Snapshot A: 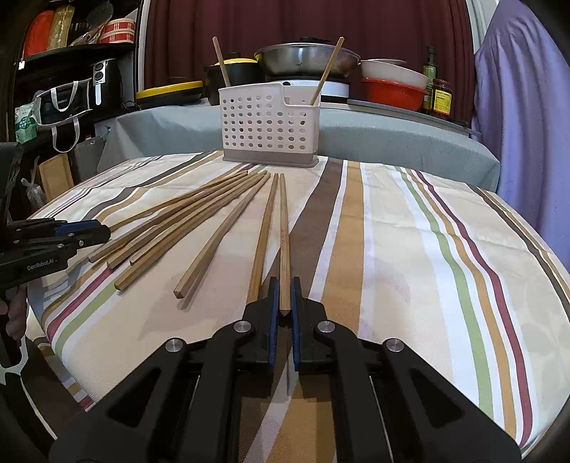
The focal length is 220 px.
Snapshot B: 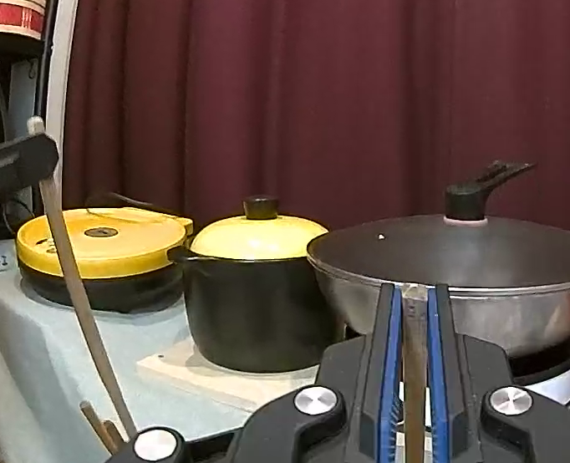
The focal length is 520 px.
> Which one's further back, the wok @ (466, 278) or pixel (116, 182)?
pixel (116, 182)
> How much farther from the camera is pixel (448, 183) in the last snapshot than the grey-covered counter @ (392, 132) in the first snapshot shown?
0.430 m
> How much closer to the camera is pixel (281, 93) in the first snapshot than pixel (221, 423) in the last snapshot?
0.228 m
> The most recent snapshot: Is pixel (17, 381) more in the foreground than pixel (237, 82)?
yes
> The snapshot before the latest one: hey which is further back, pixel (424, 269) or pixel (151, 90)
pixel (151, 90)
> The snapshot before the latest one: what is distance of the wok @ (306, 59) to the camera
0.439 m
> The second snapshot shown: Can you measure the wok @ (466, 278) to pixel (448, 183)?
0.495 m
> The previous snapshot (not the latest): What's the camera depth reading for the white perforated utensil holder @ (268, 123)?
0.342 m
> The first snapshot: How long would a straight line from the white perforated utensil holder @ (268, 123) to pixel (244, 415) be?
0.378 m
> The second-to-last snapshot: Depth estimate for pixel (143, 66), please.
0.805 m
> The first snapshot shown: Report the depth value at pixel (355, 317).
0.114 m
